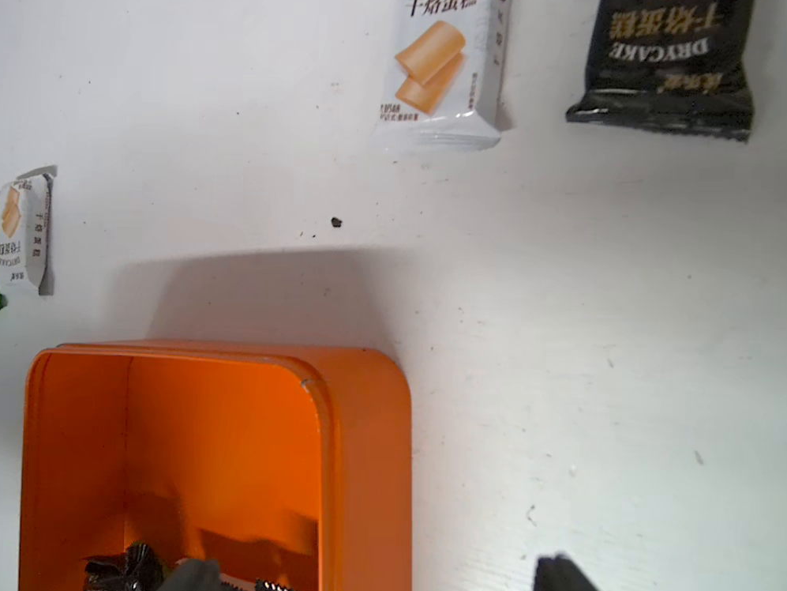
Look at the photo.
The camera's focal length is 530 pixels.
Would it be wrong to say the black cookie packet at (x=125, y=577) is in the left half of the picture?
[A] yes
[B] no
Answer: [B] no
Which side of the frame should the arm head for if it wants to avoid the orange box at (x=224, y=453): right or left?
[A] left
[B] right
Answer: [B] right
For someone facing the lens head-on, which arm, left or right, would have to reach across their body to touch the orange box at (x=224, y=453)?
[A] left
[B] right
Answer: [A] left
